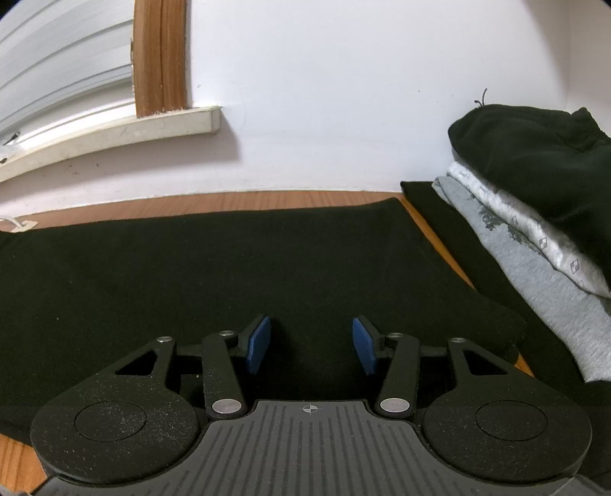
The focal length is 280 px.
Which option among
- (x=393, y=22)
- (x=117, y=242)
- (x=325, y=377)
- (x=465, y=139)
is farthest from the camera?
(x=465, y=139)

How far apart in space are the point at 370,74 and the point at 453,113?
127mm

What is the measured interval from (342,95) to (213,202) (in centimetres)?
20.1

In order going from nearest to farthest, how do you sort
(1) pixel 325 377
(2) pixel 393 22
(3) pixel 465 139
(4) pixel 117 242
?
1. (1) pixel 325 377
2. (4) pixel 117 242
3. (2) pixel 393 22
4. (3) pixel 465 139

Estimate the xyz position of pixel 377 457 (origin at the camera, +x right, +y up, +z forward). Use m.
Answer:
(0.012, -0.037, 0.042)

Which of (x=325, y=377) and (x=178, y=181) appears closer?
(x=325, y=377)

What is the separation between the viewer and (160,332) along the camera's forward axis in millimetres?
136

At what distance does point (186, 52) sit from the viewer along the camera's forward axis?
24.6cm

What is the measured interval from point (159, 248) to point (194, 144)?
0.598 feet

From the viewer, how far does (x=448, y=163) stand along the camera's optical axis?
0.358 meters

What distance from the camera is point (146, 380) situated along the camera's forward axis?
0.196 ft

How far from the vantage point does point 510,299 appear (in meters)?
0.179

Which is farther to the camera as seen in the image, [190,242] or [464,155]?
[464,155]

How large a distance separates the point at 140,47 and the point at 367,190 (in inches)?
13.86

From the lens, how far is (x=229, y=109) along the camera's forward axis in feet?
0.975

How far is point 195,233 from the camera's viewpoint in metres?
0.222

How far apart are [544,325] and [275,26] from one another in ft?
1.265

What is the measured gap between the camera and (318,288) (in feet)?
0.552

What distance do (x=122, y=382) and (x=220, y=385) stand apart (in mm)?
27

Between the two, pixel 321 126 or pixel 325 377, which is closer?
pixel 325 377

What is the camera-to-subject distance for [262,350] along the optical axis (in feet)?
0.355

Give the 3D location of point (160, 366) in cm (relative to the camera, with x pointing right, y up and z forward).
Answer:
(-4.3, -3.2, 6.9)

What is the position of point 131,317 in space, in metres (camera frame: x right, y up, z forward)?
(-0.107, -0.037, 0.142)
